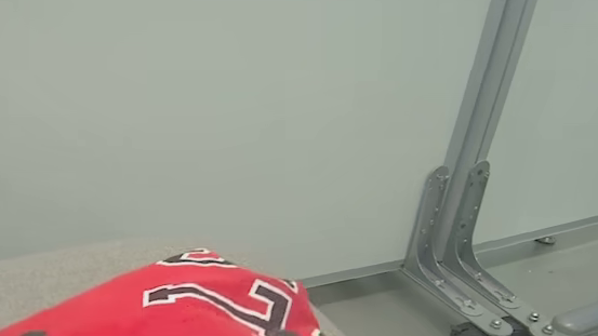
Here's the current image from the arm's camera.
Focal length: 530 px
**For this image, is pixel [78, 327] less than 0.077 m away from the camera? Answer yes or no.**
No

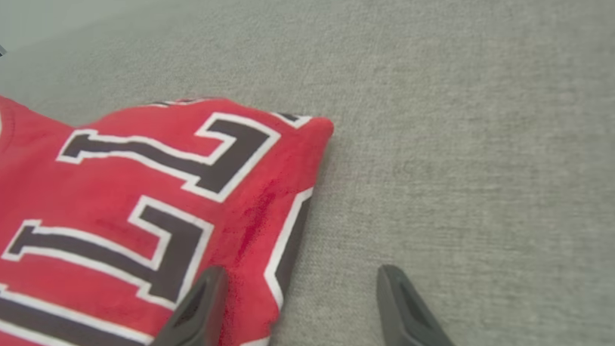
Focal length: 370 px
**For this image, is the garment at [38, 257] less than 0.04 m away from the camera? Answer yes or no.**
No

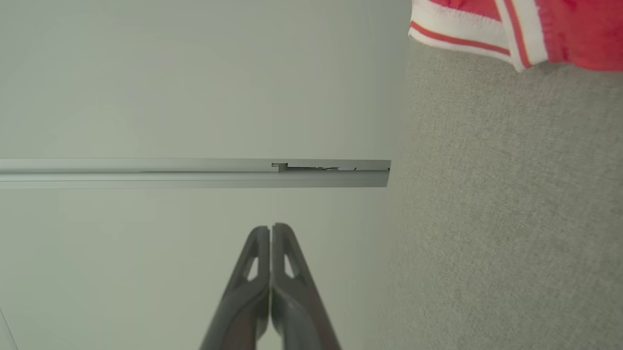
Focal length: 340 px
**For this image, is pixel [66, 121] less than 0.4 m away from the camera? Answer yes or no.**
No

